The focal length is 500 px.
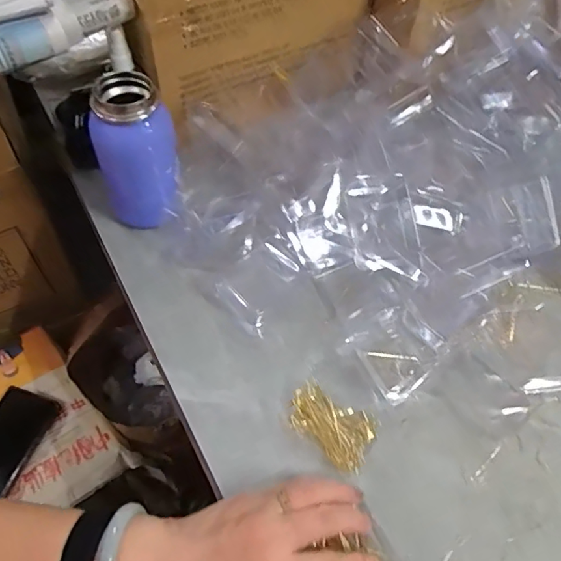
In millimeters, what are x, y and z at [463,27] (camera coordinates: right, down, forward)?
(225, -311, 621)

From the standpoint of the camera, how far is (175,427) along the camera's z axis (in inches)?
27.51

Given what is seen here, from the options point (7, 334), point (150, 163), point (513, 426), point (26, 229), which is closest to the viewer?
point (513, 426)

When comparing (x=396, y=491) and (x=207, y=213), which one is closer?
(x=396, y=491)

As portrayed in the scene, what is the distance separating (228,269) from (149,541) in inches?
9.79

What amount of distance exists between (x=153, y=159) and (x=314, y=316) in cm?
21.0

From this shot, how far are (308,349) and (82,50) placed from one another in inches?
20.21

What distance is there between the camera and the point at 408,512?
14.90 inches

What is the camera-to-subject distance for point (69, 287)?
769 millimetres

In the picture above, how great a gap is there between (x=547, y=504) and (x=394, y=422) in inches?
5.10

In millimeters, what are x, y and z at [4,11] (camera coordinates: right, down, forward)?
(-231, -225, 422)

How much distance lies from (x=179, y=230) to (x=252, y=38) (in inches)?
9.06

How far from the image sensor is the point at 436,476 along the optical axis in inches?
15.58

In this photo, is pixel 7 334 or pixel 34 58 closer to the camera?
pixel 34 58

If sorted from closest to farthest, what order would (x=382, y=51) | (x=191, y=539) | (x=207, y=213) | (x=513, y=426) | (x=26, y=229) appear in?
(x=191, y=539) → (x=513, y=426) → (x=207, y=213) → (x=382, y=51) → (x=26, y=229)

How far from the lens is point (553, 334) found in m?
0.475

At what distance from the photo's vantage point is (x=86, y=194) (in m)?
0.561

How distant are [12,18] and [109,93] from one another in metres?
0.094

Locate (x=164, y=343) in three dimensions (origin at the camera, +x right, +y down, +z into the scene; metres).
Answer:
(-0.106, 0.057, 0.461)

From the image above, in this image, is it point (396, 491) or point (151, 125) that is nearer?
point (396, 491)

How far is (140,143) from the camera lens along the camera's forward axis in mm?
450

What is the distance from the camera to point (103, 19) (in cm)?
47.2

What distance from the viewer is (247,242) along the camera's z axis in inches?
19.71
